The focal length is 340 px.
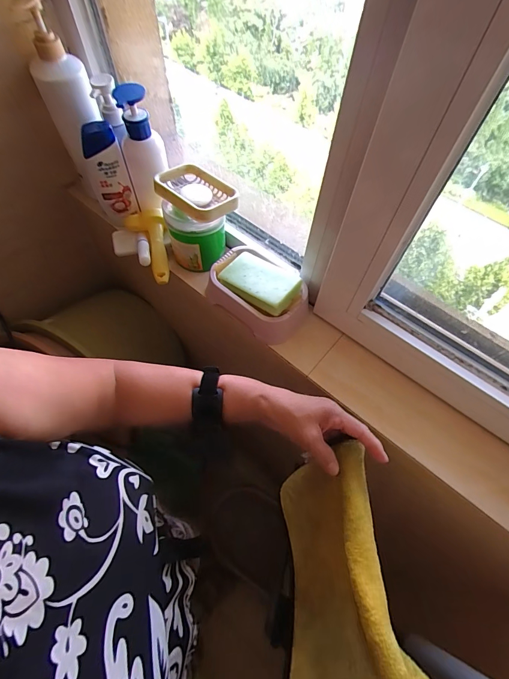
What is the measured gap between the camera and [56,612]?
0.225 metres

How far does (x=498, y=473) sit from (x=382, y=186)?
397mm

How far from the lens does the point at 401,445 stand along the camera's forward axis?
0.456 m

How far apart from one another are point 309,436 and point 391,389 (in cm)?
17.4

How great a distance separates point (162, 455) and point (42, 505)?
0.914m

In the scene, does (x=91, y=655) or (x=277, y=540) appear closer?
(x=91, y=655)

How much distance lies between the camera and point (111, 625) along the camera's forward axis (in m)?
0.254

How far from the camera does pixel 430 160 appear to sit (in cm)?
28.8

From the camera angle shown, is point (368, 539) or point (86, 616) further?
point (368, 539)

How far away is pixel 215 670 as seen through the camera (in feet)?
3.238

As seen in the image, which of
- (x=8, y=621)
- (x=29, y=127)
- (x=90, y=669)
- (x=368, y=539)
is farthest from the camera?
(x=29, y=127)

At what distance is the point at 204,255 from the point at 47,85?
0.328 metres

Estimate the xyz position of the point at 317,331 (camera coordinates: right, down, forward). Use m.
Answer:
(0.098, -0.013, 0.529)

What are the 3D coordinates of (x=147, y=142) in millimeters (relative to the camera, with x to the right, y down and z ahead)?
(-160, -293, 508)

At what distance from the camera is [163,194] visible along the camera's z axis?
0.502 metres

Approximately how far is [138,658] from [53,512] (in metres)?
0.132

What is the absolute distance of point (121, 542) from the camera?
28.9 centimetres

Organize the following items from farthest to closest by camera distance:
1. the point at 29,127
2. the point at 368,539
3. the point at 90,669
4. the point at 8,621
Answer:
the point at 29,127 > the point at 368,539 > the point at 90,669 > the point at 8,621

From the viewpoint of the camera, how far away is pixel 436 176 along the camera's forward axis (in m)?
0.296

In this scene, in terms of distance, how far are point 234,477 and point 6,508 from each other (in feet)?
3.129

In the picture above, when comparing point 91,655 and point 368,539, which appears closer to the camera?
point 91,655

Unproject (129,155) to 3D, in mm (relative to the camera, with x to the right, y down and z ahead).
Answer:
(-194, -285, 528)

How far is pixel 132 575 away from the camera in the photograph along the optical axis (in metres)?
0.286
